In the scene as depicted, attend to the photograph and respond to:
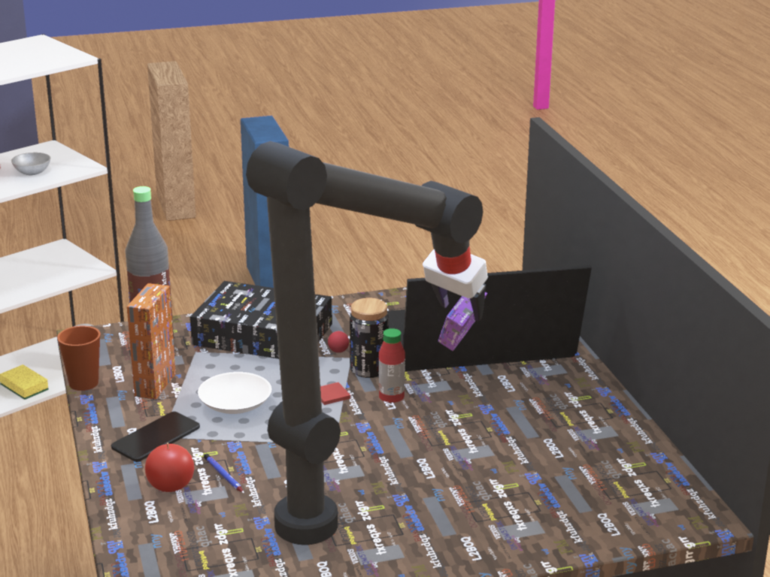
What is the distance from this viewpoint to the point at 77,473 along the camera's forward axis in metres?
3.330

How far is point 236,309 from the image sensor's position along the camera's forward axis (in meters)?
2.610

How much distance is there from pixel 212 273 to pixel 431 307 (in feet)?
6.453

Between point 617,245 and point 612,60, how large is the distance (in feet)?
13.166

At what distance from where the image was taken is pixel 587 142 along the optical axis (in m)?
5.351

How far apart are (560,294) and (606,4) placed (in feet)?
16.287

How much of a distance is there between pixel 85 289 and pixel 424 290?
2032 millimetres

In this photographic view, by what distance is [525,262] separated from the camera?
2.889 meters

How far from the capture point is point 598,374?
2.522 m

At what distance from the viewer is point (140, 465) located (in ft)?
7.395

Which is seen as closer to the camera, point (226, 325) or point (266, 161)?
point (266, 161)

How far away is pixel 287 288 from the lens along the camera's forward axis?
1.891 metres

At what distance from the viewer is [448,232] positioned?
2.007m

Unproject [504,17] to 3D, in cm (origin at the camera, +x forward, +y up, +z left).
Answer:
(691.6, 132.8, -58.8)

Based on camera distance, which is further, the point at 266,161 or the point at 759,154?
the point at 759,154

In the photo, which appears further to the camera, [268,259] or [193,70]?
[193,70]

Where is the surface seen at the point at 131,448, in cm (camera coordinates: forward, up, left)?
(228.2, -25.8, 40.9)
